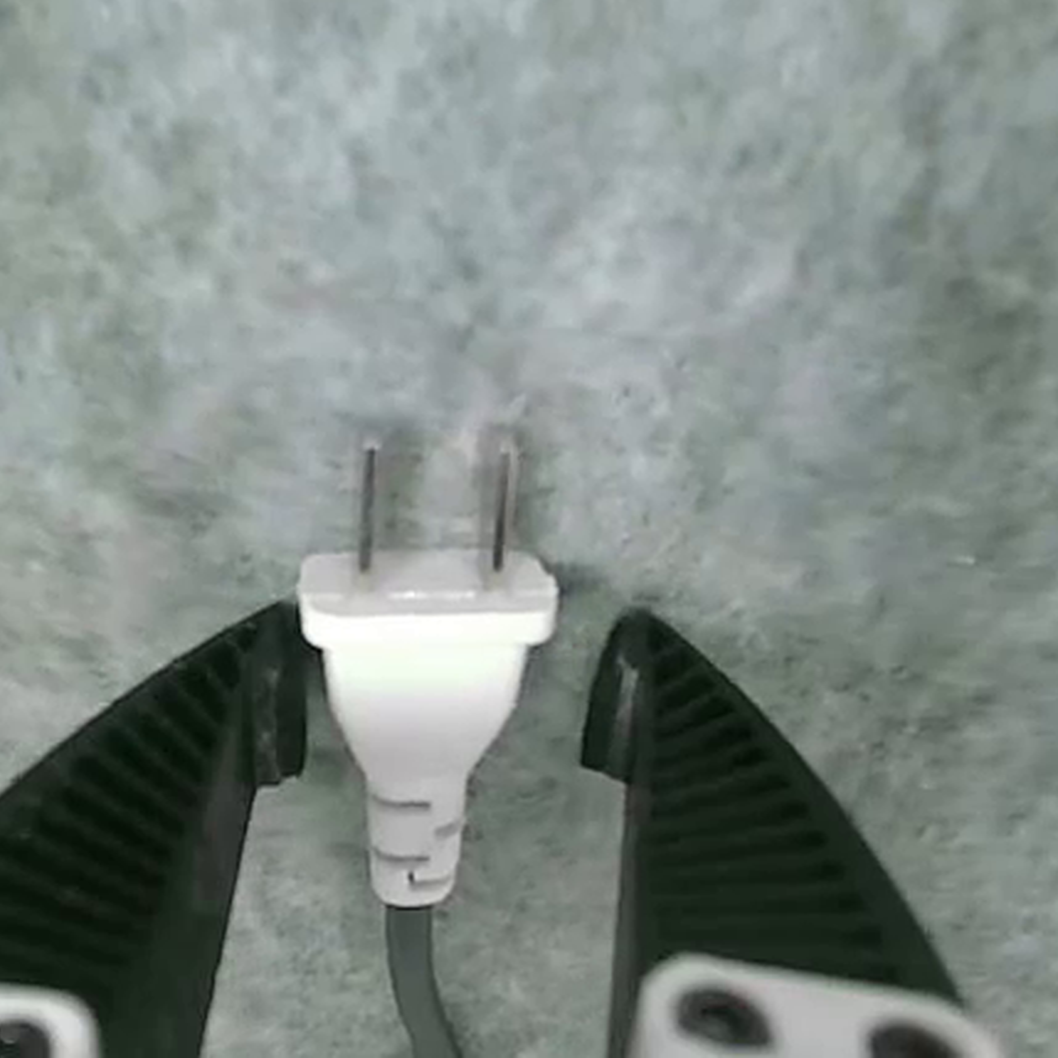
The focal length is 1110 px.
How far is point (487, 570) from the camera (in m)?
0.117
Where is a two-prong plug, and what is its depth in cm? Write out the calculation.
Position in the image: (422, 676)
Opposite edges: (329, 695), (550, 634)
Span in the image = √((550 - 329)² + (695 - 634)²) = 229 px
Physical span ≈ 2.3 cm
Depth = focal length × physical span / span in the image = 1110 × 2.3 / 229 = 11.1 cm
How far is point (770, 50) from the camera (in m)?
0.098
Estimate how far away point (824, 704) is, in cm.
13.0
